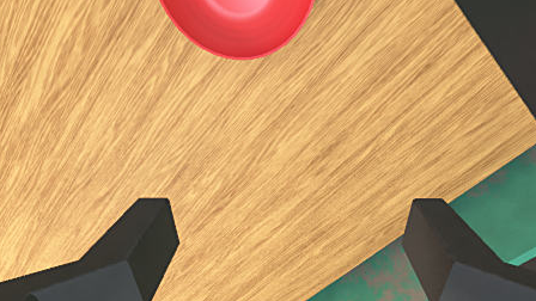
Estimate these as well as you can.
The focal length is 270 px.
- Find the gripper displacement, left-right and up-down in the camera view, that aligns it with the point at x=127, y=28. Report lengths in centimetres. Roughly is fine. Tell me briefly.
- It needs 19 centimetres to the left and 4 centimetres up.
- Work out how much the end effector should move sideways and vertically to point at the point at x=239, y=37. Report lengths in centimetres. Roughly is fine. Tell me briefly.
- Go 6 centimetres to the left and 3 centimetres up.
- How far does the point at x=433, y=57 sit to either side of the jaws? Report lengths in centimetres. Roughly is fine. Tell me briefly.
- It comes to 19 centimetres to the right.
- Along the direction of approach, how far does the point at x=239, y=37 lie ahead of the tips? Report lengths in centimetres. Roughly is fine. Tell me briefly.
- Approximately 28 centimetres.
- If I'm looking through this camera, how far away is the point at x=433, y=57? Report lengths in centimetres. Roughly is fine. Tell me briefly.
- The point at x=433, y=57 sits about 35 centimetres away.
